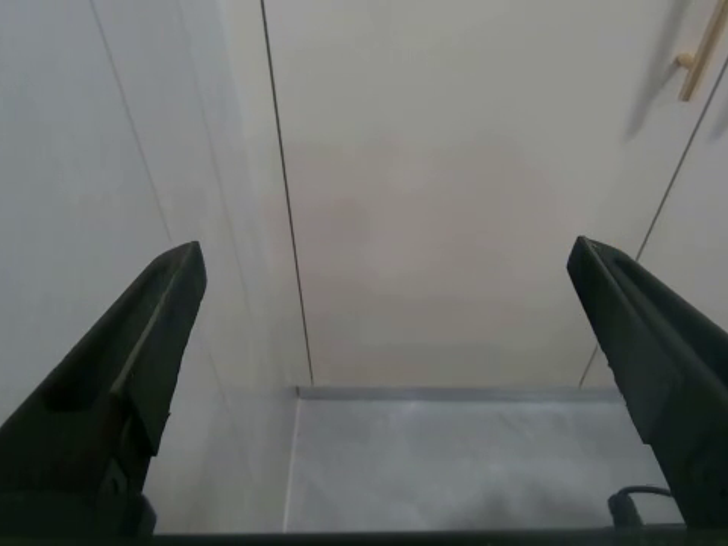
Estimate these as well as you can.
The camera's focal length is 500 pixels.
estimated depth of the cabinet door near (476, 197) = 52 centimetres
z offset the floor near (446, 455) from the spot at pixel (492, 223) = 21 centimetres
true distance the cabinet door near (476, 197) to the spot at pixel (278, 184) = 21 centimetres
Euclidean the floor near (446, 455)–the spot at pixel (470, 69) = 56 centimetres
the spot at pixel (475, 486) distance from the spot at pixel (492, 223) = 41 centimetres
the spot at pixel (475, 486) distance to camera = 72 centimetres
